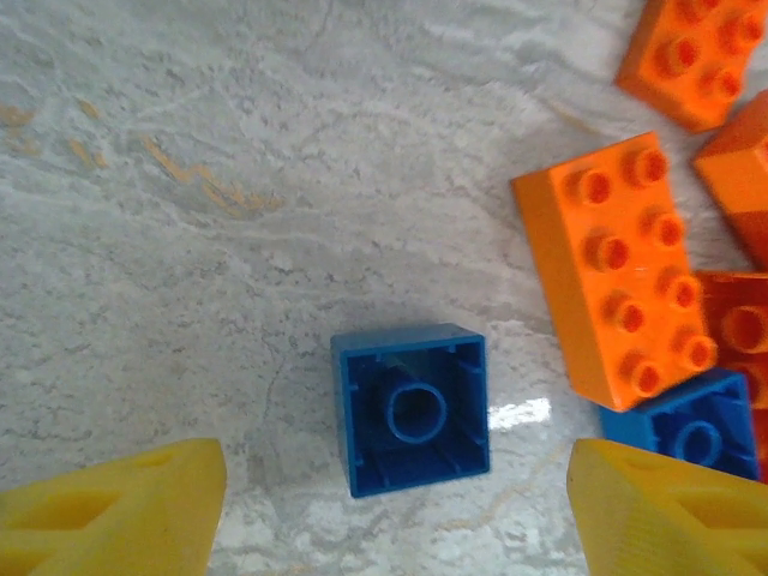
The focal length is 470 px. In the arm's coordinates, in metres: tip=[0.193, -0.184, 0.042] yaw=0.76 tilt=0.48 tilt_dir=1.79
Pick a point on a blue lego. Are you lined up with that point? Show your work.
Blue lego: at (430, 420)
Spot straight below the gripper: (373, 430)
Error right in the picture ≈ 0.012 m
Error up in the picture ≈ 0.004 m
Picture right, in the arm's axes = (cos(yaw), sin(yaw)) = (cos(0.76), sin(0.76)) = (0.725, 0.689)
Picture up, in the arm's axes = (-sin(yaw), cos(yaw)) = (-0.689, 0.725)
Move = error right × picture right + error up × picture up = 0.012 × (0.725, 0.689) + 0.004 × (-0.689, 0.725) = (0.006, 0.011) m
New position = tip + move = (0.193, -0.184) + (0.006, 0.011) = (0.199, -0.173) m
Distance to move = √(0.006² + 0.011²) = 0.013 m
Lined up (within 0.02 m)? 0.013 < 0.02, so yes
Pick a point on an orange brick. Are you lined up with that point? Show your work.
Orange brick: at (604, 225)
Spot straight below the gripper: (373, 430)
Error right in the picture ≈ 0.054 m
Error up in the picture ≈ 0.049 m
Picture right, in the arm's axes = (cos(yaw), sin(yaw)) = (cos(0.76), sin(0.76)) = (0.725, 0.689)
Picture up, in the arm's axes = (-sin(yaw), cos(yaw)) = (-0.689, 0.725)
Move = error right × picture right + error up × picture up = 0.054 × (0.725, 0.689) + 0.049 × (-0.689, 0.725) = (0.005, 0.073) m
New position = tip + move = (0.193, -0.184) + (0.005, 0.073) = (0.198, -0.111) m
Distance to move = √(0.005² + 0.073²) = 0.073 m
Lined up (within 0.02 m)? 0.073 ≥ 0.02, so no
